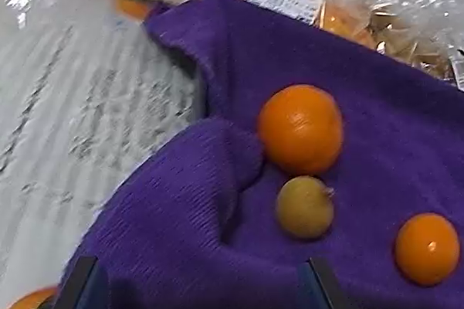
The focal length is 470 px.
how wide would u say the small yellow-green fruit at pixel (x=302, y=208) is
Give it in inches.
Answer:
About 0.9 inches
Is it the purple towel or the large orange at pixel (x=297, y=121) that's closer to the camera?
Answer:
The purple towel
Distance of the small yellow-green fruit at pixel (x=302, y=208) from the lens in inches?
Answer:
About 7.4 inches
